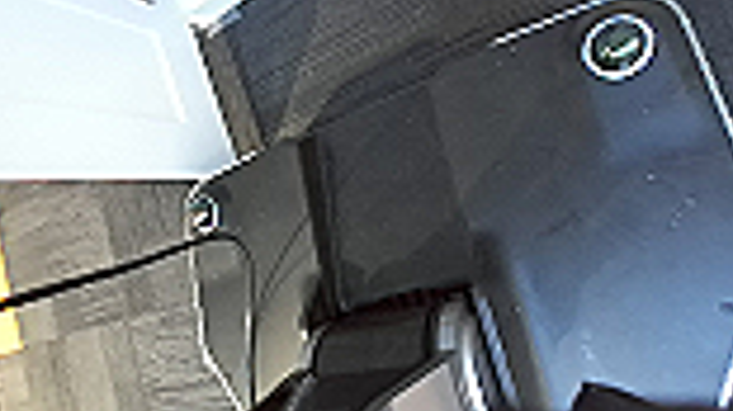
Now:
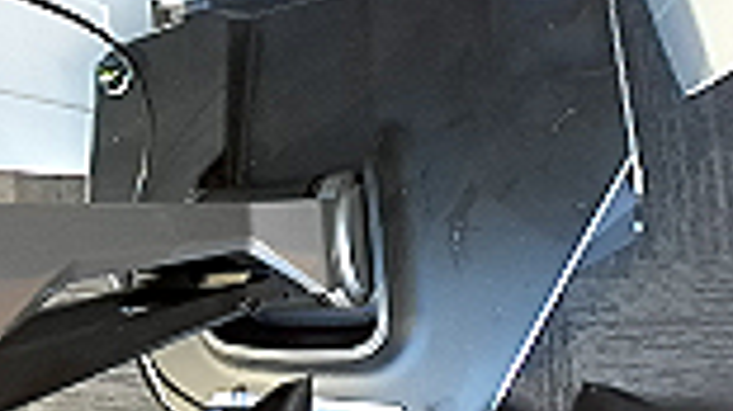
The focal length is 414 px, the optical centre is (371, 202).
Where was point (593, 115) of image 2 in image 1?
[719, 204]
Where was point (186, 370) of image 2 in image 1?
out of view
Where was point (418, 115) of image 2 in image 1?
[515, 223]
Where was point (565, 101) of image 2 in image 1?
[680, 191]
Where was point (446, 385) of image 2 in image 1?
out of view
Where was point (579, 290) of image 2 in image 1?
hidden
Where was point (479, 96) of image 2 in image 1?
[579, 196]
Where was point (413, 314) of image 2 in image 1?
out of view
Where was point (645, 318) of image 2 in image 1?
out of view
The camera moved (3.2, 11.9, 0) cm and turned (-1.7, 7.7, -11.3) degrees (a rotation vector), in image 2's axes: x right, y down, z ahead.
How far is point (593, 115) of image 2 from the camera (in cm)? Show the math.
Match in image 1: (719, 204)
Lens distortion: small
With the camera's turn undone = (719, 204) rotated by (1.7, -7.7, 11.3) degrees = (628, 249)
Parallax in y = 249 - 115 = 134 px
Pixels from centre = 249 - 202 = 47 px
Depth = (focal length × move down - pixels from centre × move ahead) / parallax = (414 × 11.9 - 47 × 0) / 134 = (4926.6 - 0) / 134 = 4926.6 / 134 = 36.8 cm
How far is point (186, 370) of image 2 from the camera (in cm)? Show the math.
Match in image 1: out of view, so can't triangulate
Depth ≈ 47.7 cm
